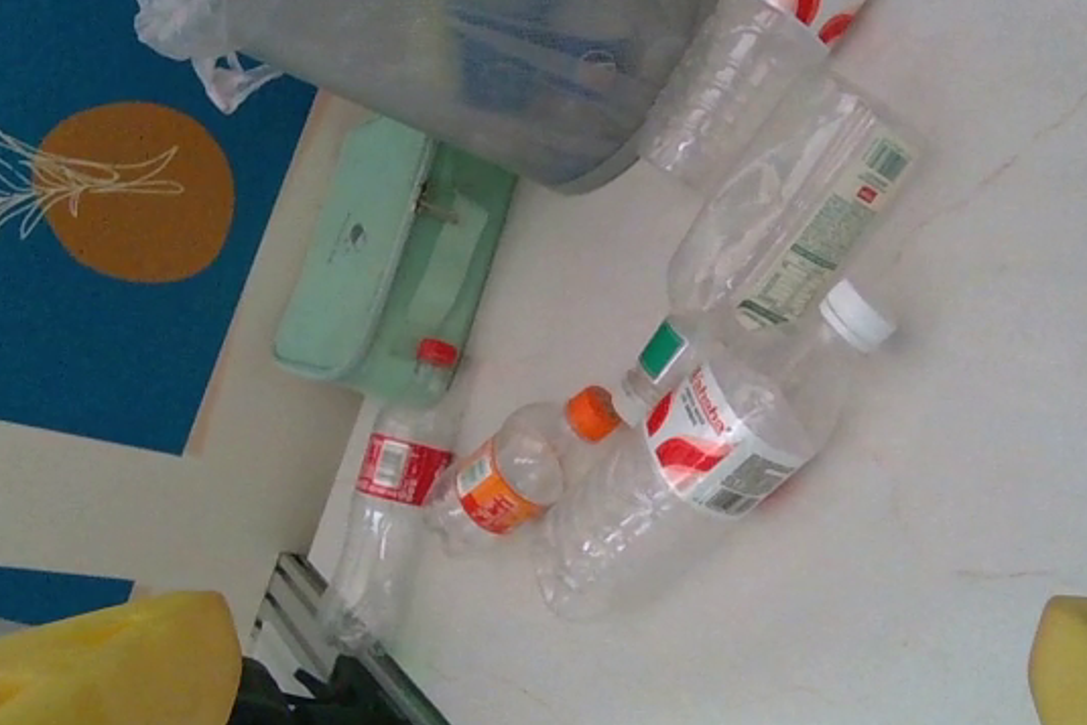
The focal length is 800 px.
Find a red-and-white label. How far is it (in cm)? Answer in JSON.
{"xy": [399, 470], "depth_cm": 59.3}
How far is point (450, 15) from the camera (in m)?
0.457
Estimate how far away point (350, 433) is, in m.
0.860
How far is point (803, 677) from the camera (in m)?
0.355
